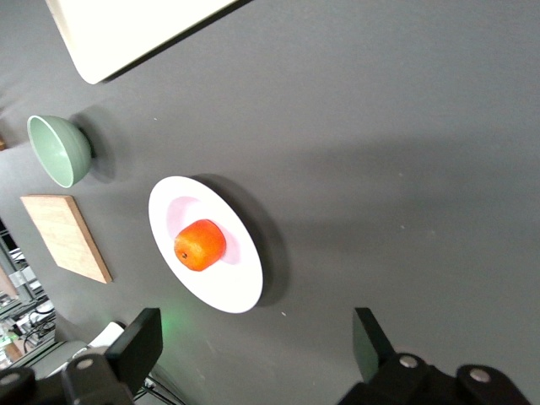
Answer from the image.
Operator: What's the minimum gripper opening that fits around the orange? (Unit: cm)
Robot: 6.8 centimetres.
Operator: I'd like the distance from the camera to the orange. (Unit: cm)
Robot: 43.3 centimetres.
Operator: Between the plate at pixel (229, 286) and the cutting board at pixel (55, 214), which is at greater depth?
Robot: The cutting board.
